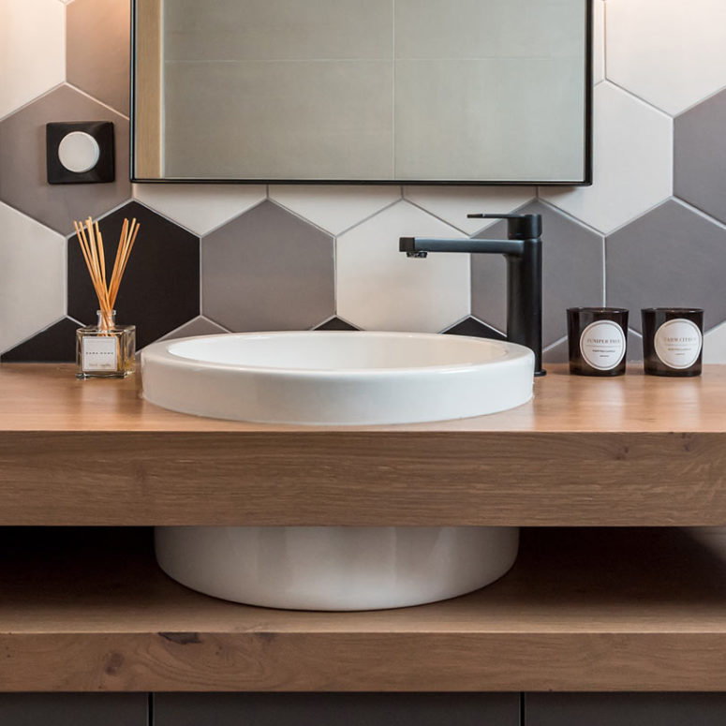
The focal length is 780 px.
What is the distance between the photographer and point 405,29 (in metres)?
1.25

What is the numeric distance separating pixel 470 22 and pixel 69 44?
2.15ft

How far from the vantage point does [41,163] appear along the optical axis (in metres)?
1.28

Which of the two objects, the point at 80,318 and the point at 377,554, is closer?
the point at 377,554

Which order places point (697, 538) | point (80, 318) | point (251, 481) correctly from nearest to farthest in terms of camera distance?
point (251, 481)
point (697, 538)
point (80, 318)

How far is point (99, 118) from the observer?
1276 millimetres

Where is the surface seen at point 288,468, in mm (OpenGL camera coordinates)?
(-72, -103, -758)

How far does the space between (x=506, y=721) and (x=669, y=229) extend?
849 mm

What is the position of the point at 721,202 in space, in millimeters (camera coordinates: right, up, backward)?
(597, 267, -1294)

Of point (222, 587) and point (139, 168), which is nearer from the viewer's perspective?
point (222, 587)

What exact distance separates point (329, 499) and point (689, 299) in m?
0.83

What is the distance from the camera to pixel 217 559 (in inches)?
34.4

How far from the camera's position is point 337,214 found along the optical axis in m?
1.30

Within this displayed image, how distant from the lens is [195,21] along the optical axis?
49.4 inches

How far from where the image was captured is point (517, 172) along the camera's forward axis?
128 centimetres

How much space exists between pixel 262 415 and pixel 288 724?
0.33 metres

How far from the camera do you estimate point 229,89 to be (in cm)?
126

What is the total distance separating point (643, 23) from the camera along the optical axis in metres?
1.27

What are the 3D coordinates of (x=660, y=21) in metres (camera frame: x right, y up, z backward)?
(0.49, 0.56, -1.27)

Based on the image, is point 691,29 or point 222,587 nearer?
point 222,587

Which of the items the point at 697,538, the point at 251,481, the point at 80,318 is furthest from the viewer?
the point at 80,318

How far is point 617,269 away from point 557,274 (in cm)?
10

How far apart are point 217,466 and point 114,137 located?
749mm
